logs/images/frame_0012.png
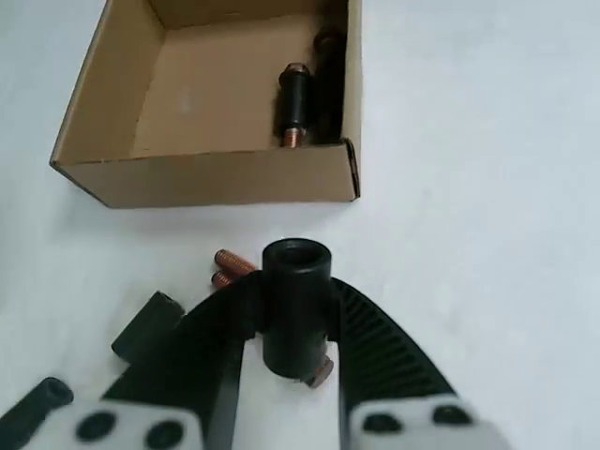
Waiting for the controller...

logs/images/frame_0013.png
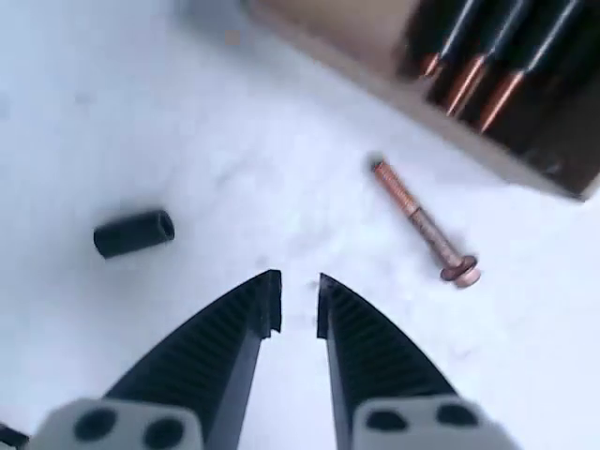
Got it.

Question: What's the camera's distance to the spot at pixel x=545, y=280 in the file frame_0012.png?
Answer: 19 centimeters

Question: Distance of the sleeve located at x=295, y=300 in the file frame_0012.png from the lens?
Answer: 12 centimeters

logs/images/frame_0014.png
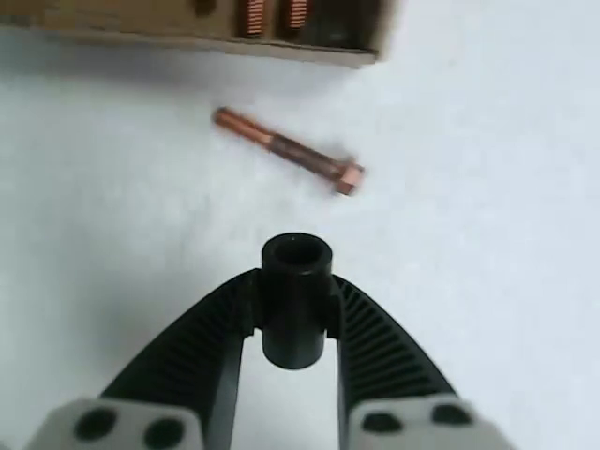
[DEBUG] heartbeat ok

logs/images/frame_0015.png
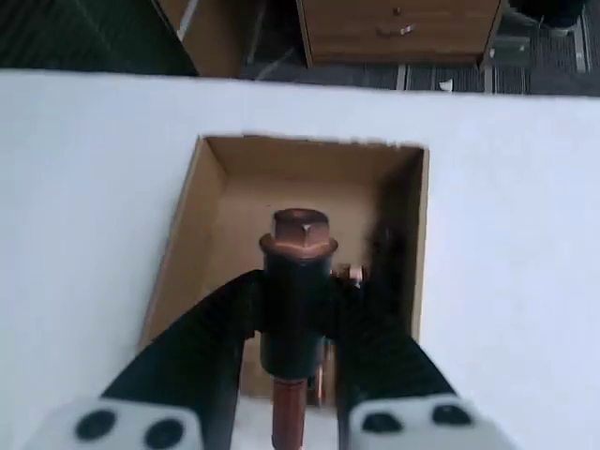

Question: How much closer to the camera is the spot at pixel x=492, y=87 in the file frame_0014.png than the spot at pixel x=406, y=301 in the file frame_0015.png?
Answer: 6 centimeters

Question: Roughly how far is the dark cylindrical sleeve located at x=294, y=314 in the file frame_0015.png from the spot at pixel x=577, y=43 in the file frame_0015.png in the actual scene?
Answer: 145 centimeters

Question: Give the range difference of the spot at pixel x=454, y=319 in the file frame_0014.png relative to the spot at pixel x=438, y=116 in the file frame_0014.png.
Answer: 4 centimeters

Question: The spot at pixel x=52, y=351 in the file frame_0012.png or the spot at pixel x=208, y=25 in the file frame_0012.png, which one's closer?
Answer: the spot at pixel x=52, y=351 in the file frame_0012.png

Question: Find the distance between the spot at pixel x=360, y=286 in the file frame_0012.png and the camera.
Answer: 21 centimeters

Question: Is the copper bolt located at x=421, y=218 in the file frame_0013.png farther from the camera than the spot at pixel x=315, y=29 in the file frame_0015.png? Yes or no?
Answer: no

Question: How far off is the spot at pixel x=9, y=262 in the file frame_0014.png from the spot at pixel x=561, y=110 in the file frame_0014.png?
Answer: 28 centimeters

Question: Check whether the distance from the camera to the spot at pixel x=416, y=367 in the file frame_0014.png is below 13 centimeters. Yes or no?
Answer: yes

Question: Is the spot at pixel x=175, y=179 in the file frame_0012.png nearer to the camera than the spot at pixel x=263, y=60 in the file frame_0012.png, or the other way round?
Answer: the spot at pixel x=175, y=179 in the file frame_0012.png

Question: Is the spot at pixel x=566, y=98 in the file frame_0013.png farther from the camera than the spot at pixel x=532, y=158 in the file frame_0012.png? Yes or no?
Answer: no

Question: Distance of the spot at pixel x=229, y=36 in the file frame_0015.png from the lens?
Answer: 123 centimeters

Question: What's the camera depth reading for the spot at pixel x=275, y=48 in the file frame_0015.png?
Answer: 133 centimeters

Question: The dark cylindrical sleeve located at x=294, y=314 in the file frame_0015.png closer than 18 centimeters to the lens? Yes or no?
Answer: yes

